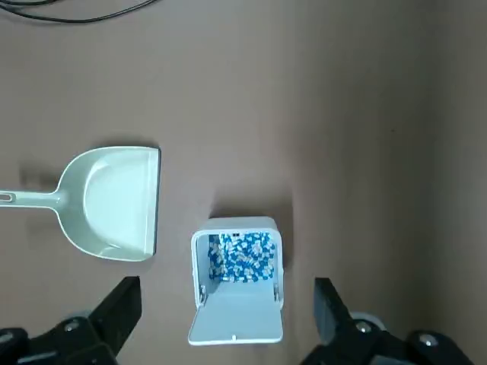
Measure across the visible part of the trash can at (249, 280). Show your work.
True size ≈ 14.9 cm
Endpoints: (193, 280), (283, 280)
Apparent size = 283 - 193 = 90 px
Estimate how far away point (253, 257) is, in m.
0.602
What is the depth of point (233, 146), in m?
0.586
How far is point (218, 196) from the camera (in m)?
0.598
